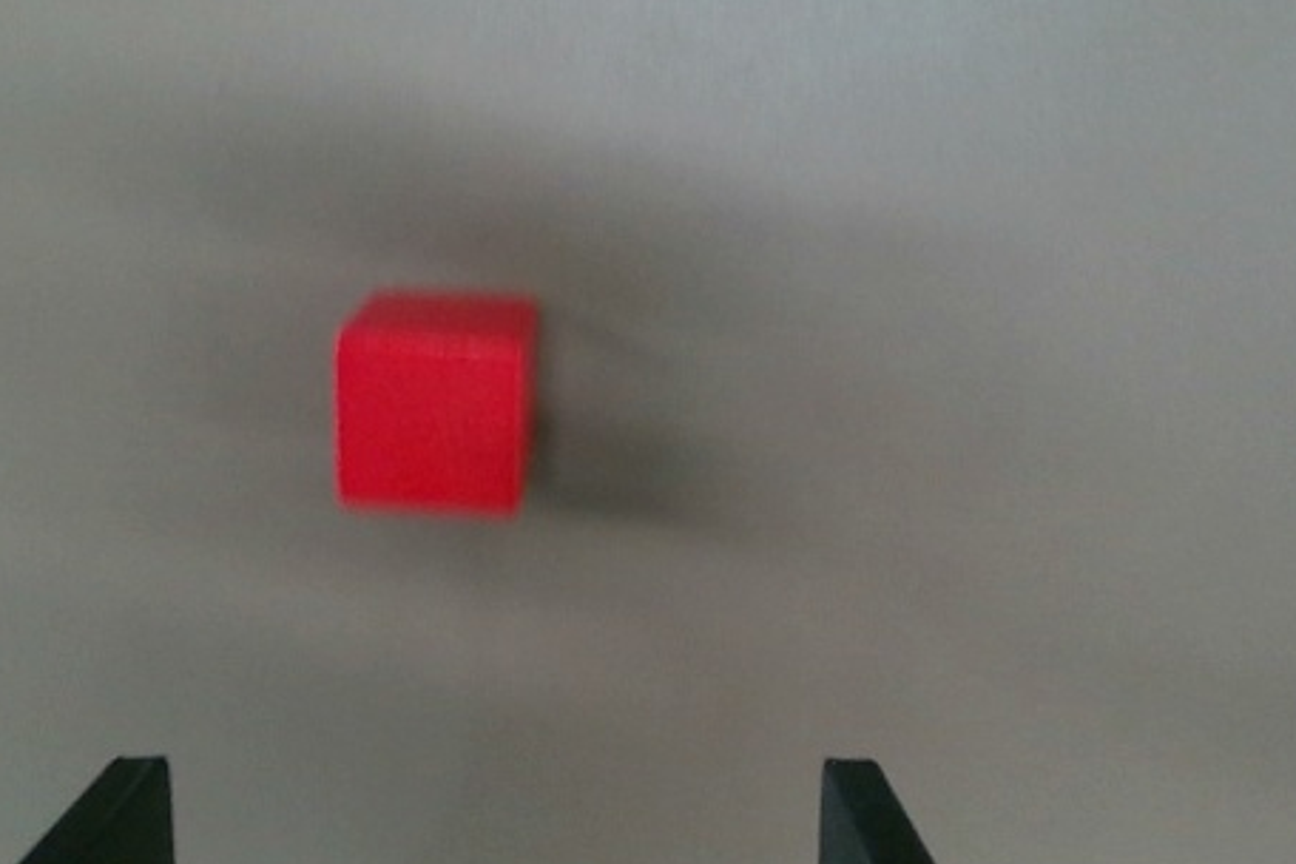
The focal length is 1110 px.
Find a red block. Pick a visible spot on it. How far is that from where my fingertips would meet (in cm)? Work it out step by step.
Where the fingertips would meet: pixel (499, 784), depth ≈ 16.4 cm
Red block: pixel (430, 368), depth ≈ 28.1 cm
Forward = object depth - fingertip depth = 28.1 - 16.4 = 11.7 cm
Right of the fingertips ≈ -2.5 cm
Down from the fingertips ≈ -6.2 cm
Distance = √(forward² + right² + down²) = √(11.7² + (-2.5)² + (-6.2)²) = 13.5 cm
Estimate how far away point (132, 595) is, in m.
0.358
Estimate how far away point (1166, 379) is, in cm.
32.4
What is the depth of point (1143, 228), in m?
0.312
